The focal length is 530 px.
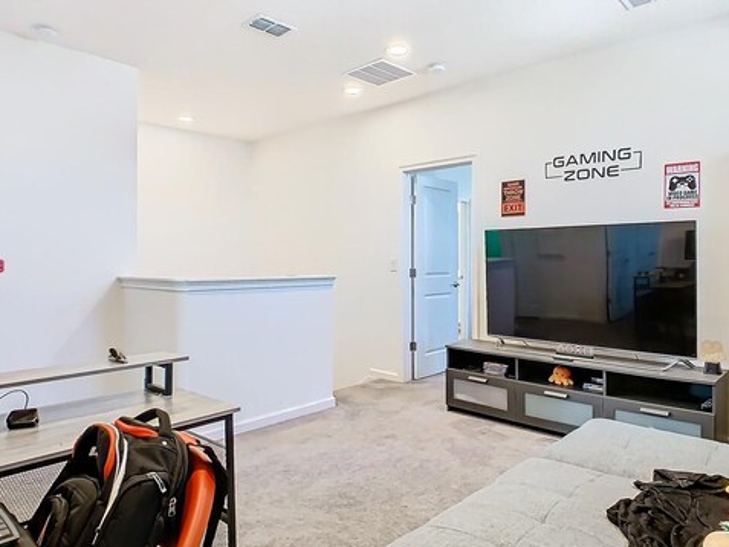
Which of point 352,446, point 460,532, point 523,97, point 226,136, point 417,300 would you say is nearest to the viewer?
point 460,532

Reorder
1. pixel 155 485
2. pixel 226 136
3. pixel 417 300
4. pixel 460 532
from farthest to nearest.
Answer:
pixel 226 136
pixel 417 300
pixel 460 532
pixel 155 485

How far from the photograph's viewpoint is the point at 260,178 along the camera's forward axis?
6664mm

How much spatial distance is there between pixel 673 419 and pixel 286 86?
3.85 metres

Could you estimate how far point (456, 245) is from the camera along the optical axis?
230 inches

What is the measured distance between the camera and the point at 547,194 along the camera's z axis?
4.14 m

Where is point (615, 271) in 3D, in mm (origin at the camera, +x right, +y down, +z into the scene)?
(1674, -18, 3565)

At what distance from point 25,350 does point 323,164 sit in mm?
3389

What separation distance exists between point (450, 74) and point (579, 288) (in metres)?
2.03

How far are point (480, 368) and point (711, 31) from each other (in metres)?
2.76

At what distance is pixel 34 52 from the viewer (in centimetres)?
360

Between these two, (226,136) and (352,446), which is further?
(226,136)

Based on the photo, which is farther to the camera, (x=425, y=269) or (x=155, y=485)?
(x=425, y=269)

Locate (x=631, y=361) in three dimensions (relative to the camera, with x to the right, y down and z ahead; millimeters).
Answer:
(1782, 582, 3579)

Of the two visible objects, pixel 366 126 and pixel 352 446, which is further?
pixel 366 126

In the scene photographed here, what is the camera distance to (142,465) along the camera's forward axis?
1.25 m

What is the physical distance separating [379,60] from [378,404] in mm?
2766

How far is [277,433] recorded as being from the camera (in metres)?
3.74

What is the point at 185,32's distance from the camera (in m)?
3.54

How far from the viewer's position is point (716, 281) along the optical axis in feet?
11.2

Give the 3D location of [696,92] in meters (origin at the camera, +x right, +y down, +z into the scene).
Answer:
(2.17, -1.18, 3.44)

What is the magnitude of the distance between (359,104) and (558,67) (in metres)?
1.94

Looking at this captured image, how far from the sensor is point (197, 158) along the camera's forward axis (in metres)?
6.28
